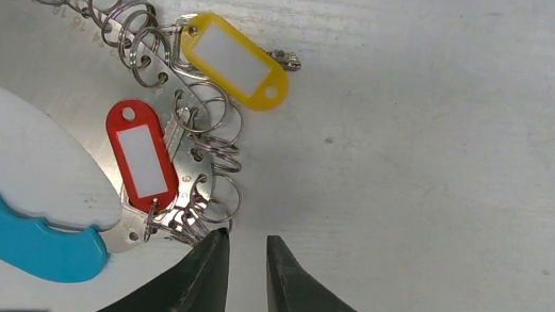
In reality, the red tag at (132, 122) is 0.9 inches wide.
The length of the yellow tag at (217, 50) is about 1.9 inches.
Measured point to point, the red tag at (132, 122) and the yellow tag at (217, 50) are 1.9 inches apart.
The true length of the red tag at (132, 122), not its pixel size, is 2.0 inches.
